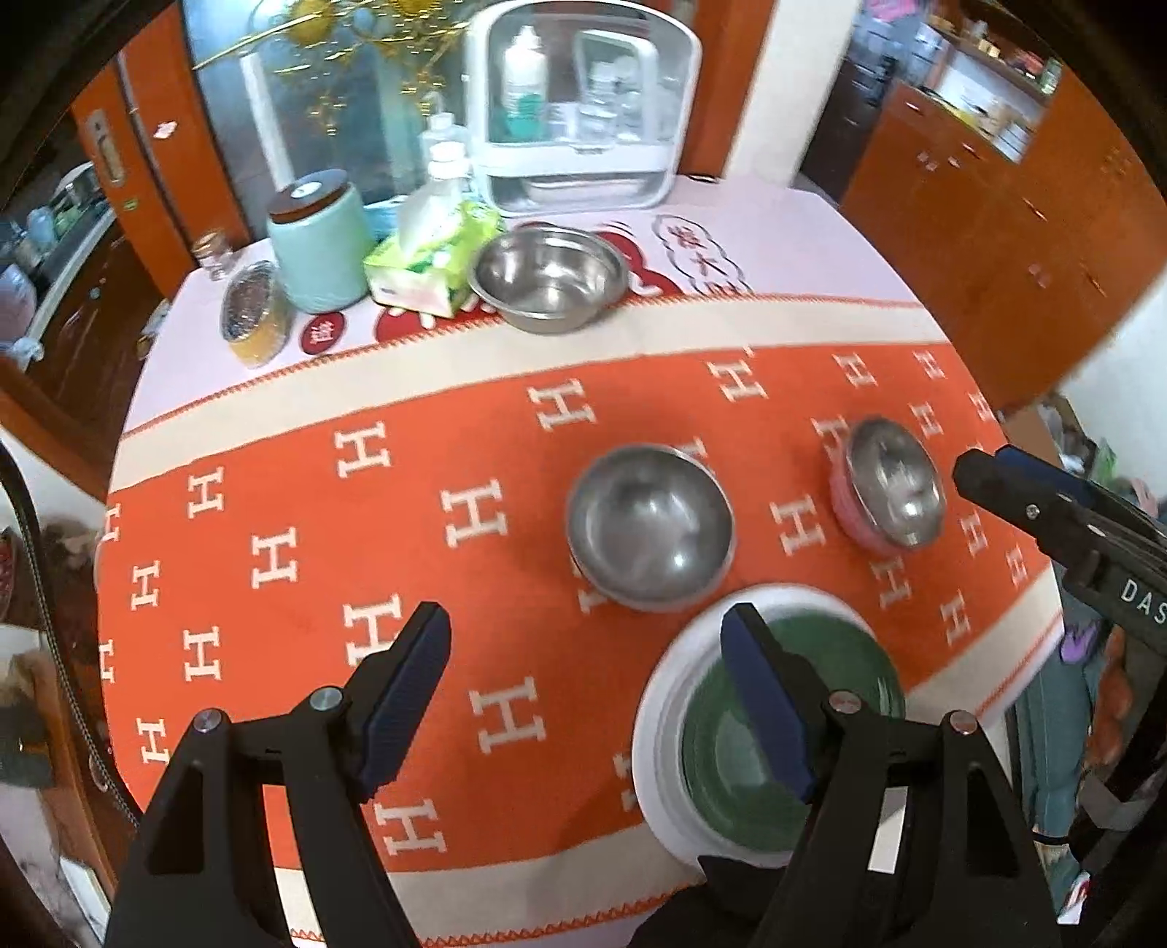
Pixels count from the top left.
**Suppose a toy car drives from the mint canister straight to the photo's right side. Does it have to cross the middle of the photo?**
yes

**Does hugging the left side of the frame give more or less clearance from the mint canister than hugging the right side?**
less

